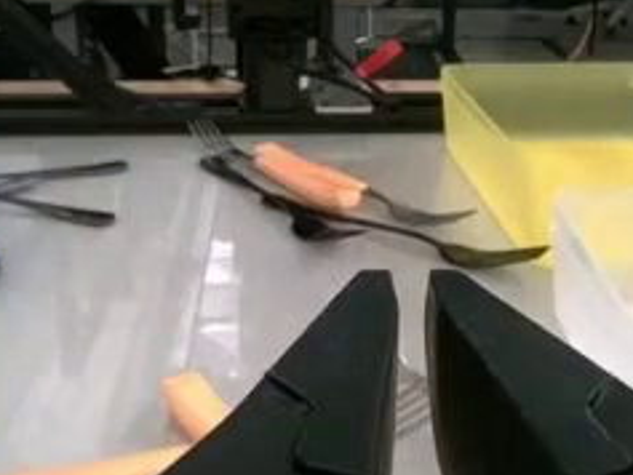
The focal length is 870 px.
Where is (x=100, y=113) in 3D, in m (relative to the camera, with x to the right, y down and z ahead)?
(-0.193, -0.112, 0.777)

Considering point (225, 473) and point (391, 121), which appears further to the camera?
point (391, 121)

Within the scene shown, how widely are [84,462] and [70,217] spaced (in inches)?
10.52

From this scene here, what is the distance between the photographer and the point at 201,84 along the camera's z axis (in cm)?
82.9

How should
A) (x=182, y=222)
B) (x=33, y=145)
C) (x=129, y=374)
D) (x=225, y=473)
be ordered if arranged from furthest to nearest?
(x=33, y=145)
(x=182, y=222)
(x=129, y=374)
(x=225, y=473)

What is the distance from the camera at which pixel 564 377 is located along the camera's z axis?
0.078 m

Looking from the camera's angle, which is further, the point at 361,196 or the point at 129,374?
the point at 361,196

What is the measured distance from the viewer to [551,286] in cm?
52.0

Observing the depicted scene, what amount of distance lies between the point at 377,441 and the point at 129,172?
640mm

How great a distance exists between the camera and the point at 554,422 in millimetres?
70

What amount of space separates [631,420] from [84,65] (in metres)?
0.755

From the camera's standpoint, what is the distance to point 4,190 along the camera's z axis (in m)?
0.651

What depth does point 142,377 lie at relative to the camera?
1.405ft

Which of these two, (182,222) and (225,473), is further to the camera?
(182,222)

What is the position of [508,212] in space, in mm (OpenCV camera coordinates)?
(131, -18, 593)

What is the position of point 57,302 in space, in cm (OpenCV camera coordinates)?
(-14.5, 3.6, 49.8)

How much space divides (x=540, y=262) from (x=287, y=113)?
314mm

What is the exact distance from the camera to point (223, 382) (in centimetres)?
42.8

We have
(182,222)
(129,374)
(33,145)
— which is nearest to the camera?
(129,374)

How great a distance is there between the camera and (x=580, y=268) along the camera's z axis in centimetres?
43.5

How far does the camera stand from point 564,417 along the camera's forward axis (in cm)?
7.1

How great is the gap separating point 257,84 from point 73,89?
0.540ft

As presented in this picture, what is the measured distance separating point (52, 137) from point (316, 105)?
0.781 feet
